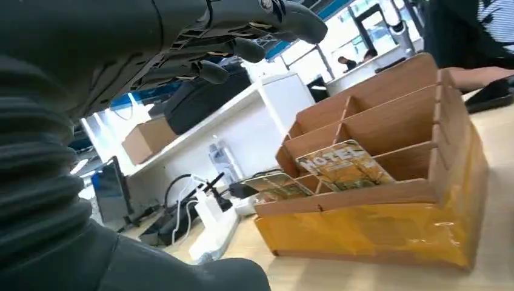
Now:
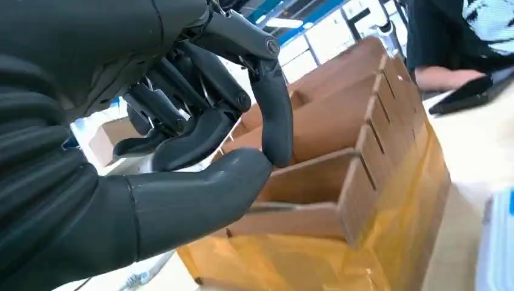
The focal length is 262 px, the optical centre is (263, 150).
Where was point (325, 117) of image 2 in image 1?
[387, 118]
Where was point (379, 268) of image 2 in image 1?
[458, 222]
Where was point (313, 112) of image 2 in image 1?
[376, 114]
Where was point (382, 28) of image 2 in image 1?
[394, 28]
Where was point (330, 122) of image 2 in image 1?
[391, 122]
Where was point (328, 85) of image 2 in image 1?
[382, 91]
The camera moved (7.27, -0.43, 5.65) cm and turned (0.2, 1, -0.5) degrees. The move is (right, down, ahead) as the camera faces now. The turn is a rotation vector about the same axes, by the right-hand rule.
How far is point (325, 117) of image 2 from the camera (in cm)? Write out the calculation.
In image 1: (387, 118)
Lens distortion: small
With the camera's turn undone = (387, 118) rotated by (-0.2, -1, 0.5) degrees = (382, 120)
Disparity in x = 382 - 325 = 57 px
Pixels from centre = 382 - 263 = 119 px
Depth = (focal length · move right - pixels from centre · move ahead) / disparity = (262 · 7.27 - 119 · 5.65) / 57 = (1904.74 - 672.35) / 57 = 1232.39 / 57 = 21.6 cm
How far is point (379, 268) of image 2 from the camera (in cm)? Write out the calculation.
In image 1: (458, 222)
Lens distortion: small
With the camera's turn undone = (458, 222) rotated by (-0.2, -1, 0.5) degrees = (451, 224)
Disparity in x = 451 - 379 = 72 px
Pixels from centre = 451 - 263 = 188 px
Depth = (focal length · move right - pixels from centre · move ahead) / disparity = (262 · 7.27 - 188 · 5.65) / 72 = (1904.74 - 1062.2) / 72 = 842.54 / 72 = 11.7 cm
